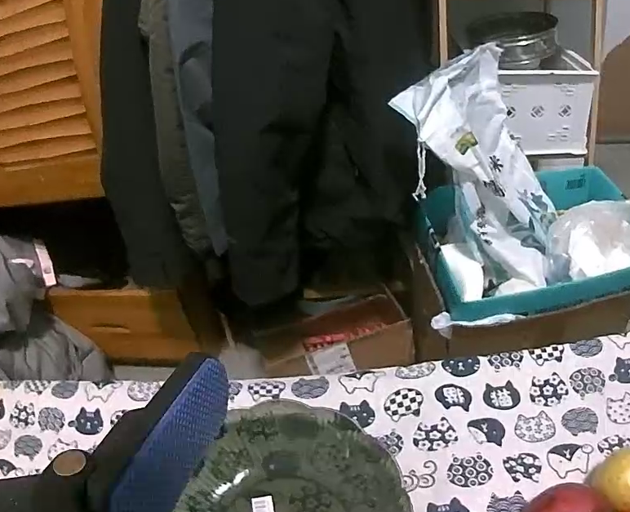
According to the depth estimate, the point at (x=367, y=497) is 420 millimetres from the camera.
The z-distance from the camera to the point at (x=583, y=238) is 657 millimetres.
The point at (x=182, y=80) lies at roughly 597 millimetres from the camera.
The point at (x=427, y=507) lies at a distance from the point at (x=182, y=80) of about 549 millimetres.
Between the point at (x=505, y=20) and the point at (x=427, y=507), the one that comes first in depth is the point at (x=427, y=507).
